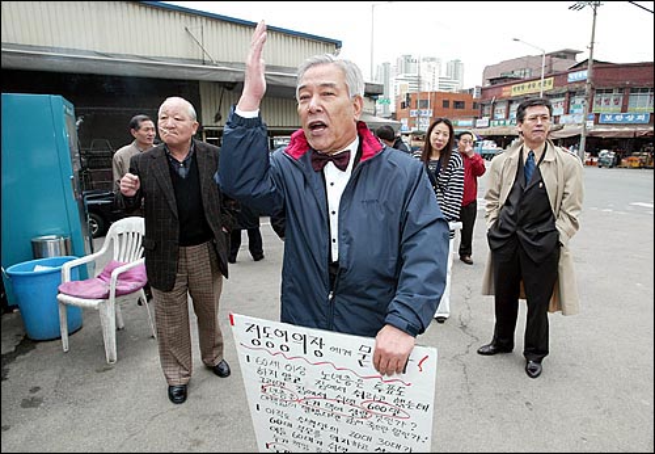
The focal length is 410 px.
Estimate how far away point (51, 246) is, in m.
3.290
